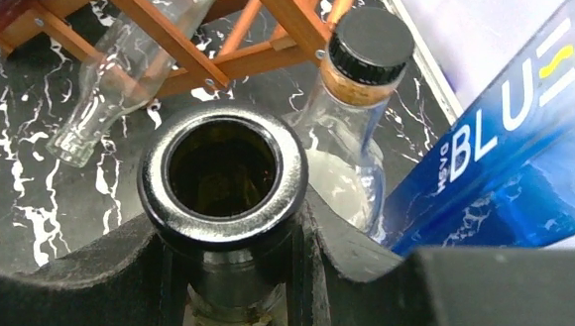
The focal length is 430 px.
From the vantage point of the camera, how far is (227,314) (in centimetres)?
12.8

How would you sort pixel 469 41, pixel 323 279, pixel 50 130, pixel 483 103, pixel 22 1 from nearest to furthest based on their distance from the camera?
pixel 323 279 < pixel 483 103 < pixel 22 1 < pixel 50 130 < pixel 469 41

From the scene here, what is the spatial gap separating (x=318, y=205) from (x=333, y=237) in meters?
0.023

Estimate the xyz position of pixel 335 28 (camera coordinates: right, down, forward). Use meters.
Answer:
(0.016, -0.046, 0.144)

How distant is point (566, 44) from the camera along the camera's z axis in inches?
6.21

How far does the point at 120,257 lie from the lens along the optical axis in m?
0.078

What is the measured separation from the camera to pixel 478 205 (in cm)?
21.2

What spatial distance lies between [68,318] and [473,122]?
0.212 meters

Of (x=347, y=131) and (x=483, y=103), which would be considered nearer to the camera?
(x=347, y=131)

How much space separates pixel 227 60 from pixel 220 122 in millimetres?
232

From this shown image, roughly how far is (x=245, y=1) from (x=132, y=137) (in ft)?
0.549

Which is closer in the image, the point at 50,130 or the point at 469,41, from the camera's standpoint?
the point at 50,130

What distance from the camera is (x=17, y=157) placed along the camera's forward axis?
0.369 m

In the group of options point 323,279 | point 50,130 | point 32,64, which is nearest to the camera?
point 323,279

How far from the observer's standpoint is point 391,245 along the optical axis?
298 millimetres

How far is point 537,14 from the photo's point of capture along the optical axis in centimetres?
37.9

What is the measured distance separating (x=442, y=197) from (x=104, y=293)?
0.671 ft

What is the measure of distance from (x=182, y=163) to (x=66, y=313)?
53 millimetres

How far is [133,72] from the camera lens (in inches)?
12.83

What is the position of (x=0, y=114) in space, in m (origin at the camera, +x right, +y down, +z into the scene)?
(-0.269, -0.045, 0.384)

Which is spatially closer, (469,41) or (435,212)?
(435,212)

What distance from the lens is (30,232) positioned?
343 mm

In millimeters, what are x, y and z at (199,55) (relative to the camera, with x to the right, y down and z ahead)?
(-65, -80, 313)
